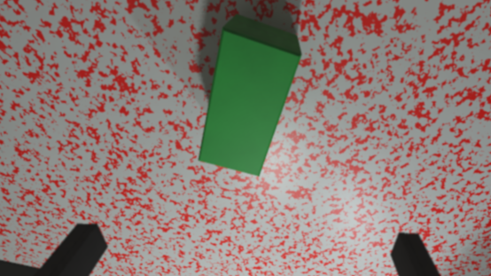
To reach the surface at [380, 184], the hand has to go right.
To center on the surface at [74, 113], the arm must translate left.
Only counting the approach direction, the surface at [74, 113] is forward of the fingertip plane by 0.16 m.
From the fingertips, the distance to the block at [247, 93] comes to 0.10 m.
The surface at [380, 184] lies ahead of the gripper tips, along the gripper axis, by 0.16 m.
